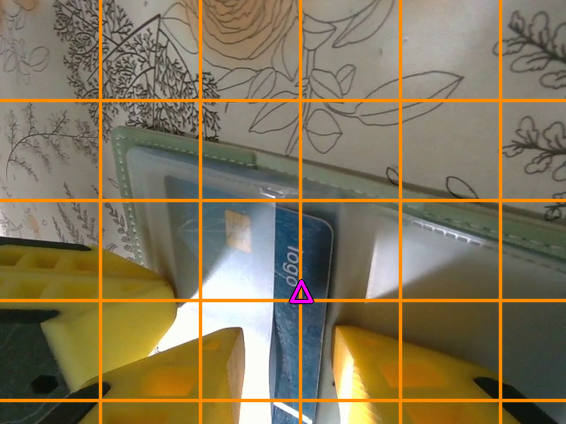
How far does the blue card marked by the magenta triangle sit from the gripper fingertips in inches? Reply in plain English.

roughly 0.6 inches

